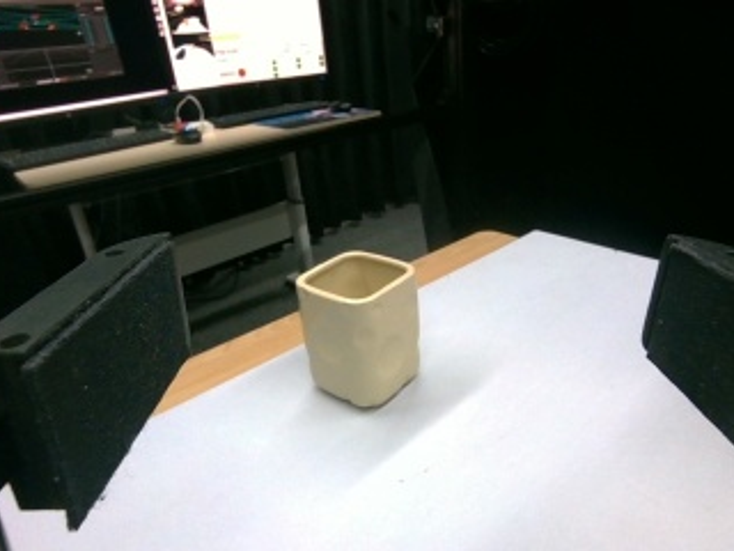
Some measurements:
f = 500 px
camera to pixel x=216, y=503 distance pls
=> Approximately 35.2 cm.
Camera distance of the cup at x=358, y=329?
=> Close to 38.3 cm.
Compare pixel x=622, y=529 with pixel x=464, y=425: which one is closer to the camera?
=> The nearer one is pixel x=622, y=529.
ok so pixel x=402, y=258 and pixel x=453, y=200, which one is further away from the camera in this shot
=> I think pixel x=402, y=258.
Guess how far pixel x=466, y=212 is from the lens.
=> Looks like 165.5 cm.
Looking at this photo, what's the depth of pixel x=395, y=448?
=> Depth: 38.2 cm.
Estimate how far the cup at x=358, y=329 lies from pixel x=622, y=529 in the physical scene.
=> 21.6 cm
